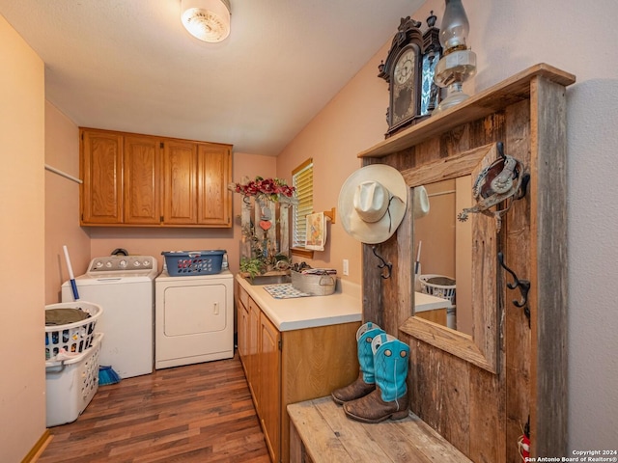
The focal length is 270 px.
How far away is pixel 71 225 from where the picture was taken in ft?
8.59

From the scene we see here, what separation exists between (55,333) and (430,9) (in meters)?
2.94

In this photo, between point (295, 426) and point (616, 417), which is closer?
point (616, 417)

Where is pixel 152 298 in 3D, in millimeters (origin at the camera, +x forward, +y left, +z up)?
(2609, 1531, -655)

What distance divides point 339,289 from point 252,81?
5.40ft

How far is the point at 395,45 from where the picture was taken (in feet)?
4.36

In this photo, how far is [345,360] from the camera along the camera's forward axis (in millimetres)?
1418

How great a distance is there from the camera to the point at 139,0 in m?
1.25

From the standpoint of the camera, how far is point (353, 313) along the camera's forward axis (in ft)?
4.74

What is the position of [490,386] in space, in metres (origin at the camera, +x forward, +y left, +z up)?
(0.89, -0.60, -0.51)

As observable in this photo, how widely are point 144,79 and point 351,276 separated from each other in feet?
6.67

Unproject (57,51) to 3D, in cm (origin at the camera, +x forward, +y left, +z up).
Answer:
(161, 151, 108)

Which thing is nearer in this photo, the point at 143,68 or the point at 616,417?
the point at 616,417

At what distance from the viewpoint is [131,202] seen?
9.56 ft

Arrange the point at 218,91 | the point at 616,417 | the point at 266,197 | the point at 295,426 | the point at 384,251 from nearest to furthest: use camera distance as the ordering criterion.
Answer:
the point at 616,417 → the point at 295,426 → the point at 384,251 → the point at 218,91 → the point at 266,197

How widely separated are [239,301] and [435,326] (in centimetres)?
203

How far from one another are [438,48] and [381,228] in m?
0.82

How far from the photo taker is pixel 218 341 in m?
2.85

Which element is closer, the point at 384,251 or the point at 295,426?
the point at 295,426

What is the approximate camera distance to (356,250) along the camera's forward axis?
1806mm

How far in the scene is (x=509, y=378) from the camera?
824mm

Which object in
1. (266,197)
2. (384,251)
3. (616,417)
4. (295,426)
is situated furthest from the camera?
(266,197)

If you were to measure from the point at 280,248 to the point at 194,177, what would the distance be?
4.33 ft
